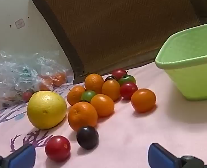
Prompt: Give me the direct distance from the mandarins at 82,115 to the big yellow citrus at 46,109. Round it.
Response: 8cm

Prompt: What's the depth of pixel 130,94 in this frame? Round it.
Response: 30cm

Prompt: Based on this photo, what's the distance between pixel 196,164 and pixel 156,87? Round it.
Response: 23cm

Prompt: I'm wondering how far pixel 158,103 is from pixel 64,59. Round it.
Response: 40cm

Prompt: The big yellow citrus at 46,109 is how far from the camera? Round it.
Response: 30cm

